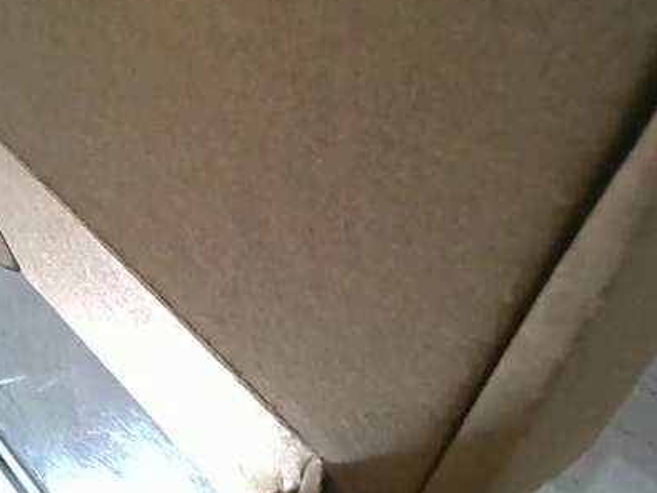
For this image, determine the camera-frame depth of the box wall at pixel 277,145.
Maybe 64 millimeters.

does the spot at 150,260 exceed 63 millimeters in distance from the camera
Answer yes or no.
Yes

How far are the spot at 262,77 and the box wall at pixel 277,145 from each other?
7 millimeters or so.

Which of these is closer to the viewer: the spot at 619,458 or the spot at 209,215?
The spot at 209,215 is in front.

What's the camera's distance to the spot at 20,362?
245 millimeters from the camera.

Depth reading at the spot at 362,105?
57 millimeters or so.

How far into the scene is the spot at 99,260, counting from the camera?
The spot at 99,260 sits about 91 millimeters away.

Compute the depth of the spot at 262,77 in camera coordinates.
63 millimeters or so.

